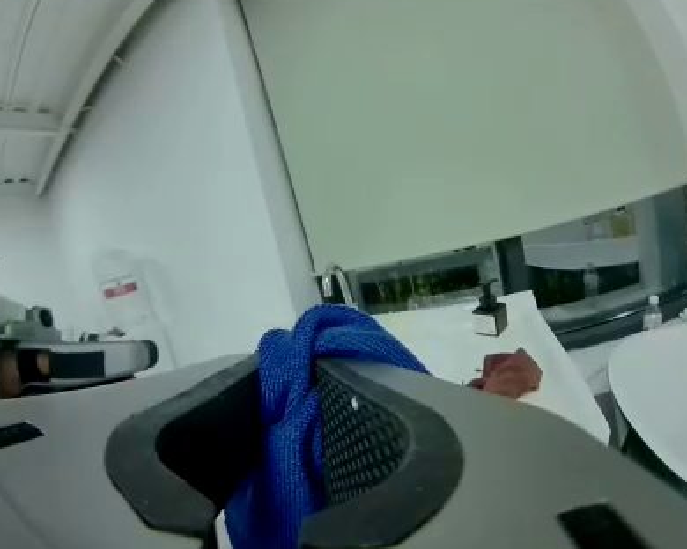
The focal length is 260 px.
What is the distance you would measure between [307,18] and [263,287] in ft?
3.891

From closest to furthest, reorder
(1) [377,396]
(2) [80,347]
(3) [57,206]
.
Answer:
(1) [377,396]
(2) [80,347]
(3) [57,206]

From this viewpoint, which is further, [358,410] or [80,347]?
[80,347]

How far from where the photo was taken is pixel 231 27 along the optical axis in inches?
32.24

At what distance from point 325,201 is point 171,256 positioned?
0.884 meters

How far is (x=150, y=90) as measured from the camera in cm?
99.0

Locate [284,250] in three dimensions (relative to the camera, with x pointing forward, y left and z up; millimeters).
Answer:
(1008, 225, 89)

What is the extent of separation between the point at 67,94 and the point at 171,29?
1433mm

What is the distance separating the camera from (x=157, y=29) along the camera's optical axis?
0.862 metres

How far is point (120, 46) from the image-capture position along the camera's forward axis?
0.961 m

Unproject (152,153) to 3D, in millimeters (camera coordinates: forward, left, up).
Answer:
(1096, 1023, 636)

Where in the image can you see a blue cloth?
(279, 479)

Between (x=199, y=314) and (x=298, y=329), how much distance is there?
1357 millimetres

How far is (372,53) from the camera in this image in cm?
80.0

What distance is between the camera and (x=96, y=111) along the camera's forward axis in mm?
1227

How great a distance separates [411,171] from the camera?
0.893m

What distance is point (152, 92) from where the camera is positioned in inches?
38.97

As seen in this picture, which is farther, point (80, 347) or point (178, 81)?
point (178, 81)
